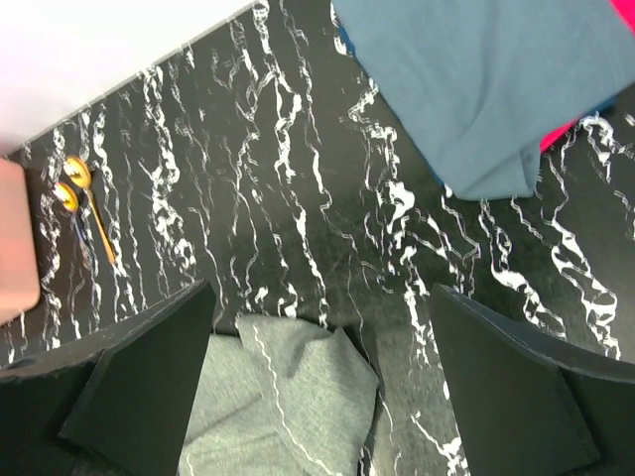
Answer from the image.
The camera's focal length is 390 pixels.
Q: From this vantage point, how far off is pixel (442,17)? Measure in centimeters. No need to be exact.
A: 40 centimeters, roughly.
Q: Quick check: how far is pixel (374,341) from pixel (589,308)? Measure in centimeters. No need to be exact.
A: Estimated: 21 centimeters.
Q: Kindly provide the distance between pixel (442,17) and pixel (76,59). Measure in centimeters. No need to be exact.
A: About 54 centimeters.
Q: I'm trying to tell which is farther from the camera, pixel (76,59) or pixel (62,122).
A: It would be pixel (62,122).
